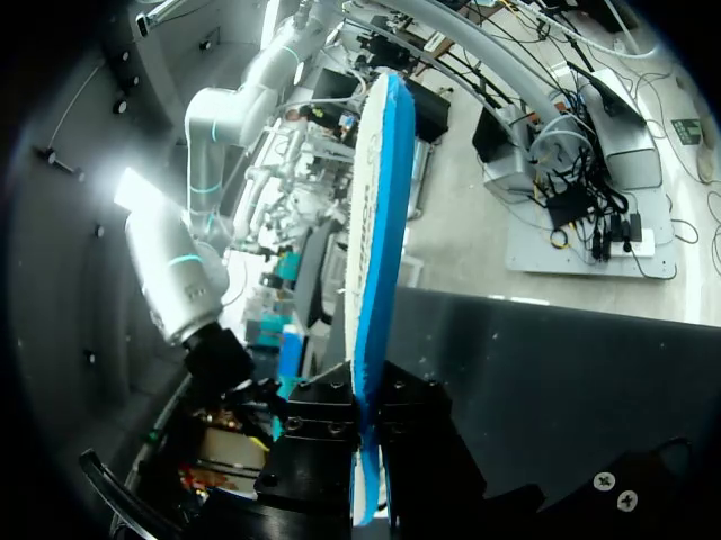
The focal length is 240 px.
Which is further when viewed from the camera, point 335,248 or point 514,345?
point 335,248

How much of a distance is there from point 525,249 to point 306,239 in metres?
2.346

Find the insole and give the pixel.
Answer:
(372,225)

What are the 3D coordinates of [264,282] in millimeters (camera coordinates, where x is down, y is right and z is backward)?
(149, -2417, -5238)

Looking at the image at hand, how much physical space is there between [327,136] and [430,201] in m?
1.231

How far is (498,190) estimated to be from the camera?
0.864 m

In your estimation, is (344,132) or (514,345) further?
(344,132)

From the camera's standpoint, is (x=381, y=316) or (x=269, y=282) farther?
(x=269, y=282)

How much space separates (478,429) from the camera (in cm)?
21.7

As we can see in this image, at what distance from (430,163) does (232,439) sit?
16.855 ft

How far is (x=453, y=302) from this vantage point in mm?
328

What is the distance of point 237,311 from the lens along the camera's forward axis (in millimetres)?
4968

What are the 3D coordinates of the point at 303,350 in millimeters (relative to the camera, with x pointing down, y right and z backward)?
(496, -426, -1508)

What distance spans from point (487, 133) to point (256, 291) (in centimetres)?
545.3

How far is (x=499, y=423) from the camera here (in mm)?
195

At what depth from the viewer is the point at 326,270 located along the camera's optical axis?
142.4 centimetres

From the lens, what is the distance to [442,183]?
5.523 feet

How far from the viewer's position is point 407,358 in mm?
394
